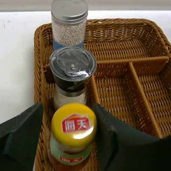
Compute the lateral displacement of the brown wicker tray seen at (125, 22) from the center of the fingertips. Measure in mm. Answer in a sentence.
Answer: With respect to the gripper tips, the lateral displacement of the brown wicker tray seen at (125, 22) is 135 mm to the right.
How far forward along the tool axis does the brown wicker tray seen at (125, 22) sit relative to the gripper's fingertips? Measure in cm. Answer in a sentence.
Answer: The axial distance from the jaws to the brown wicker tray seen at (125, 22) is 29.1 cm.
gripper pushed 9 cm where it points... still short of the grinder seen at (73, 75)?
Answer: no
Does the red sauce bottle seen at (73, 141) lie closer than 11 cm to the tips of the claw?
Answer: yes
